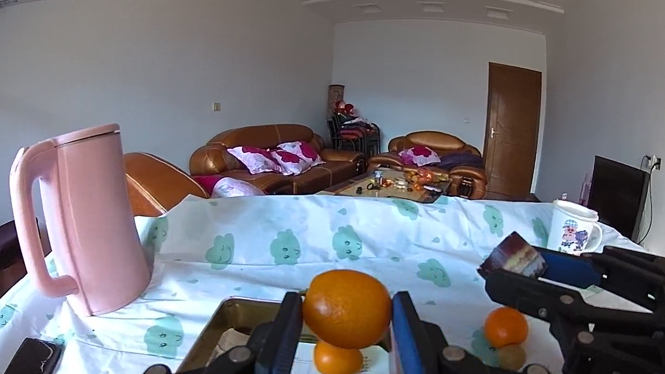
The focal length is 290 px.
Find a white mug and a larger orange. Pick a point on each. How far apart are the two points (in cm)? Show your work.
White mug: pixel (574, 229), depth ≈ 38.0 cm
Larger orange: pixel (345, 305), depth ≈ 11.0 cm
Gap across the image ≈ 39.5 cm
Depth gap = 38.0 - 11.0 = 27.0 cm
Total distance = sqrt(gap across the image^2 + depth gap^2) = sqrt(39.5^2 + 27.0^2) = 47.8 cm
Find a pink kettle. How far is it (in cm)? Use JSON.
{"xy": [100, 261], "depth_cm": 23.8}
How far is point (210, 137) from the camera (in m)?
2.562
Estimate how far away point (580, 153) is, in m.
2.281
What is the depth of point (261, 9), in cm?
264.8
